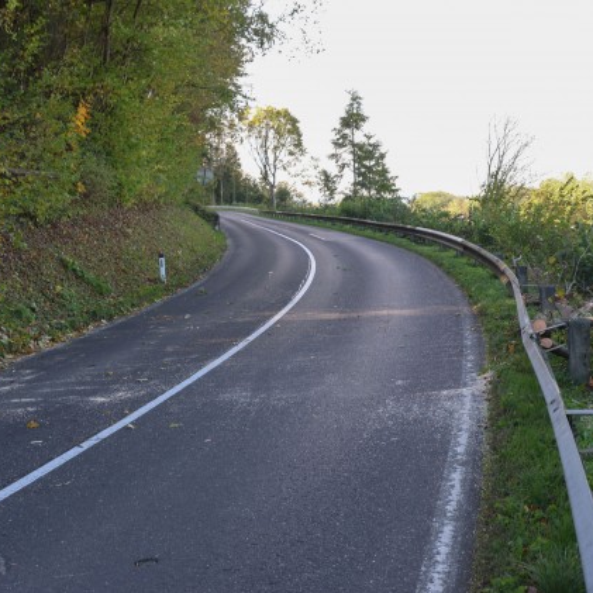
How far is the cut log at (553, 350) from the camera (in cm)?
785.5
